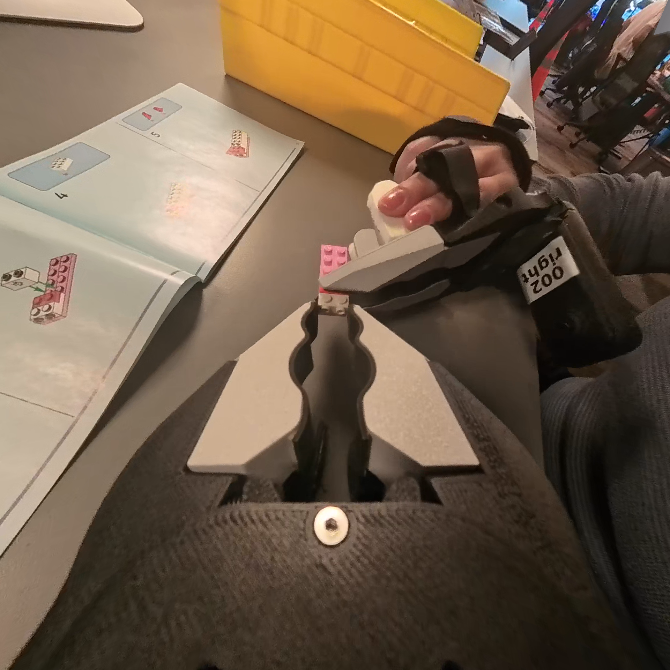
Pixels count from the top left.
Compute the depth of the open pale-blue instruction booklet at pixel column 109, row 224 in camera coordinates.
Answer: Roughly 16.9 centimetres.
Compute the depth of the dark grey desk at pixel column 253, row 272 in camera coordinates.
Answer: Roughly 19.0 centimetres.
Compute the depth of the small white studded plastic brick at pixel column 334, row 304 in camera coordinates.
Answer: Roughly 15.0 centimetres.
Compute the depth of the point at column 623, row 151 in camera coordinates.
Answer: Roughly 364.7 centimetres.
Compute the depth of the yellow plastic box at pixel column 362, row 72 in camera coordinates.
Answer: Roughly 27.3 centimetres.
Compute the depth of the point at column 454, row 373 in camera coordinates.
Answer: Roughly 20.6 centimetres.
